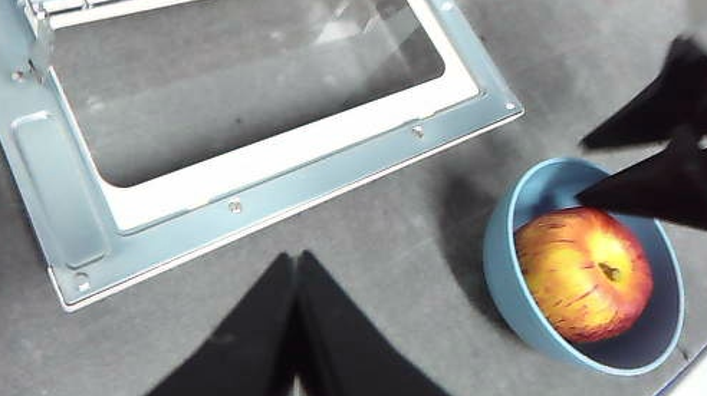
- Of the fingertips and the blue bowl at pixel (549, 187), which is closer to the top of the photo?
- The blue bowl at pixel (549, 187) is closer to the top edge than the fingertips.
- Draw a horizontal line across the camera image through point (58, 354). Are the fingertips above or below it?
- The fingertips appear above point (58, 354) in the camera image.
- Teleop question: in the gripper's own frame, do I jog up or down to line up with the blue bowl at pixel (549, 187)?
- It's down.
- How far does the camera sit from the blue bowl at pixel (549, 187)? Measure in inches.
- Maybe 16.0 in.
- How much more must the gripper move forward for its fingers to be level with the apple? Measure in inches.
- 7.5 in more.
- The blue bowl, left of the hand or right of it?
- Pretty sure it's right.
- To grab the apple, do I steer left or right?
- For the apple, it's right.
